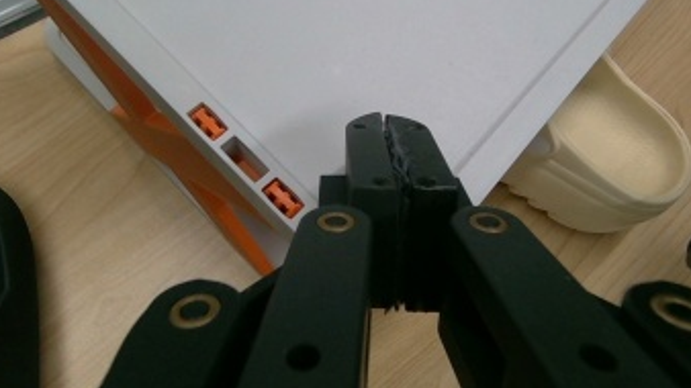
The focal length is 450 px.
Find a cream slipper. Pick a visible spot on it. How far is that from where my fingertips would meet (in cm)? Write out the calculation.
Where the fingertips would meet: at (379, 154), depth ≈ 11.2 cm
Cream slipper: at (600, 172), depth ≈ 24.5 cm
Ahead = object depth - fingertip depth = 24.5 - 11.2 = 13.3 cm
Right of the fingertips ≈ 13.5 cm
Down from the fingertips ≈ 1.2 cm
Straight-line distance = √(ahead² + right² + down²) = √(13.3² + 13.5² + 1.2²) = 19.0 cm
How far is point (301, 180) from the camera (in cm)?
10.1
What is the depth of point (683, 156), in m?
0.25
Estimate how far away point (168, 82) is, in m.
0.11
